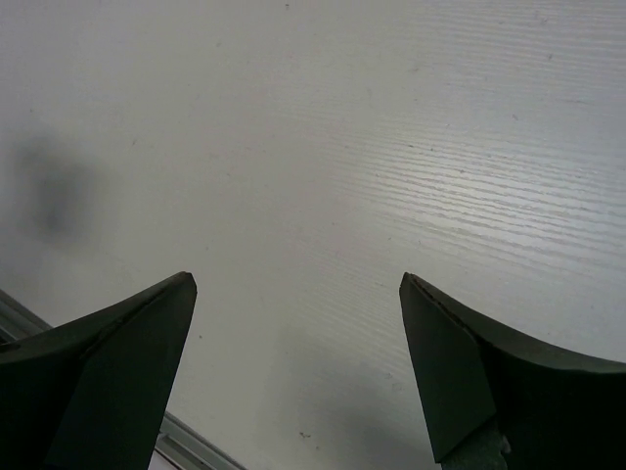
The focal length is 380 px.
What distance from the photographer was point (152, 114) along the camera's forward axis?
0.360 meters

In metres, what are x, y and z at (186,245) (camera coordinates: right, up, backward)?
(-0.106, -0.004, -0.319)

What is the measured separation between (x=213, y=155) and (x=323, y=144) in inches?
3.96

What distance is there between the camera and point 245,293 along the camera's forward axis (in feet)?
0.939

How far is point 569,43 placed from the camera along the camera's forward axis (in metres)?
0.213

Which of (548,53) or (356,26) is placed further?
(356,26)

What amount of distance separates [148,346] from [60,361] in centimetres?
3.9

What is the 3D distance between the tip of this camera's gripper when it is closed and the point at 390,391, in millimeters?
122

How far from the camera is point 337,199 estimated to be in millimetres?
263

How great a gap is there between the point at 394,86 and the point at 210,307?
210mm

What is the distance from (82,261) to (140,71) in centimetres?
19.7

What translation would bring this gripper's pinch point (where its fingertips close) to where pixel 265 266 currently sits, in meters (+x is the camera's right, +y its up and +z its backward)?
(-0.029, -0.002, -0.133)

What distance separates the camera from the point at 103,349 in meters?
0.085

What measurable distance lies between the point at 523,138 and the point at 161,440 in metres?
0.334

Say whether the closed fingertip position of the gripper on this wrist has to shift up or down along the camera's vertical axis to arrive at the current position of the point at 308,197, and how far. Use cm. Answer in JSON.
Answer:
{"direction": "up", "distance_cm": 4.8}

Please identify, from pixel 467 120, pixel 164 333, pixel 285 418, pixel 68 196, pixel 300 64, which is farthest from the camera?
pixel 68 196

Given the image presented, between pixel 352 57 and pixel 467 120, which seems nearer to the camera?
pixel 467 120

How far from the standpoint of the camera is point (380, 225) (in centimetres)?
24.7

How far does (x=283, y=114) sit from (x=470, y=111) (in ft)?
0.443

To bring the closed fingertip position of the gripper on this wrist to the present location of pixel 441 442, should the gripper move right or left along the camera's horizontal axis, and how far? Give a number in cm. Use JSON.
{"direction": "right", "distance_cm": 4.2}

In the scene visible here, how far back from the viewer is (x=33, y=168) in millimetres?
439

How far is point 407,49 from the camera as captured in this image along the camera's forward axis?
25.5 cm

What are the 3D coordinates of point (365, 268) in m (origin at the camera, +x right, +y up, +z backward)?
(0.034, -0.018, -0.248)

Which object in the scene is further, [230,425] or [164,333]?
[230,425]

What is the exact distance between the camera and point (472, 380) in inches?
3.35

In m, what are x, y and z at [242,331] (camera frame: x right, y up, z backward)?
(-0.053, -0.067, -0.284)

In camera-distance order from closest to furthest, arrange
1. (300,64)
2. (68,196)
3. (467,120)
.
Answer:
1. (467,120)
2. (300,64)
3. (68,196)
